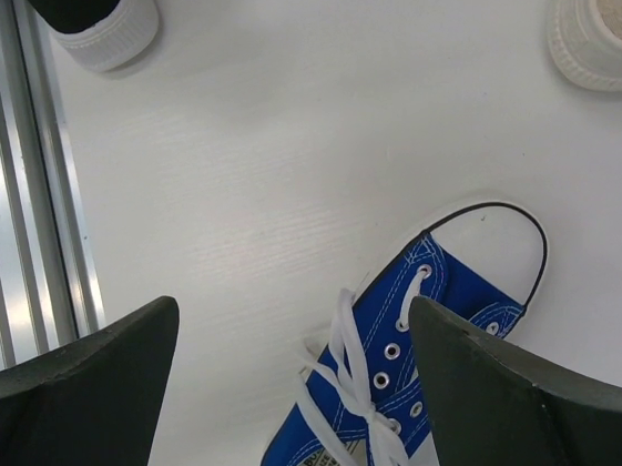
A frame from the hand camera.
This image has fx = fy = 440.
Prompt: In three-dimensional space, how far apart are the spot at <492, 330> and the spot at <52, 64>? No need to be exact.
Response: 0.38 m

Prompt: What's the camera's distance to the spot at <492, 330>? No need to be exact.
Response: 0.25 m

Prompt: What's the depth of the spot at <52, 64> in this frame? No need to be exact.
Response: 0.35 m

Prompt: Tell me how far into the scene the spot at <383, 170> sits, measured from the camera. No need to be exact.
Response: 0.31 m

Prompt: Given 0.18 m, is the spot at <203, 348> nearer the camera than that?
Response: no

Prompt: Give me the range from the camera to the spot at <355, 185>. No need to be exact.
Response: 0.31 m

